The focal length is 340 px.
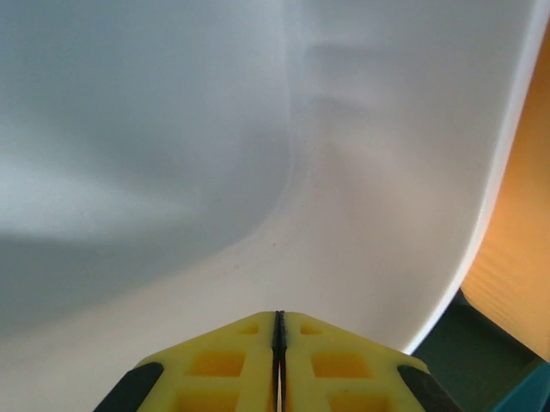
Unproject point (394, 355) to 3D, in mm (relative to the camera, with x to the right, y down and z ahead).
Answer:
(23, 29, 64)

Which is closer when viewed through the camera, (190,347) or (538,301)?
(190,347)

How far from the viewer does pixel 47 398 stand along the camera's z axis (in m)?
0.112

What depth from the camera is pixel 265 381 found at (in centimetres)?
5.7

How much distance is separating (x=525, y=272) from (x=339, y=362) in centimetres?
13.5

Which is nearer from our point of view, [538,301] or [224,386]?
[224,386]

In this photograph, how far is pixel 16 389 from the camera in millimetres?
107

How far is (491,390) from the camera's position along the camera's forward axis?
0.576ft

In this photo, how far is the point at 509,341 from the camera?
18.1 centimetres

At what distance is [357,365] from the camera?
0.064 metres

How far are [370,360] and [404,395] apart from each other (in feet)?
0.035

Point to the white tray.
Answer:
(259, 154)

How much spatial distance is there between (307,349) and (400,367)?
0.018 m

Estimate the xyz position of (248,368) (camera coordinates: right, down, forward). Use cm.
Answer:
(-0.5, 3.0, 6.1)

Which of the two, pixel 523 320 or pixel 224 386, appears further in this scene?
pixel 523 320

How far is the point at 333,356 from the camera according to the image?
0.223 ft

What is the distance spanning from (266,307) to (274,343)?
0.078 metres

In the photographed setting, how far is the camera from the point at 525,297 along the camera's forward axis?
6.21 inches
